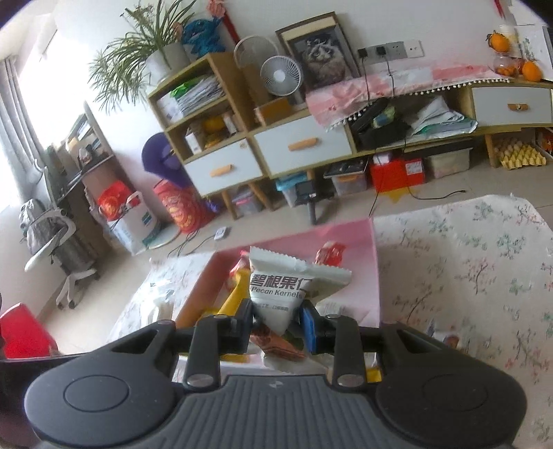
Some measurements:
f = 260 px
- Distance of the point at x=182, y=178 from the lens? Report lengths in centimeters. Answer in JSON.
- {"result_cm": 126.8}
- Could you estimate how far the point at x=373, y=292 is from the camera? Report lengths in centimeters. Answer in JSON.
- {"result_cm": 27.3}
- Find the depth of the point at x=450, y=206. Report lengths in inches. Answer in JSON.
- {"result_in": 12.8}
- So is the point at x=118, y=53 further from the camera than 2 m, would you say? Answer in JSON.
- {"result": false}
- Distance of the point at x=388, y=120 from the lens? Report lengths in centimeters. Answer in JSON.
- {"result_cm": 79.2}
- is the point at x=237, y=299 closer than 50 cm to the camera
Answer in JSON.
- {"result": true}
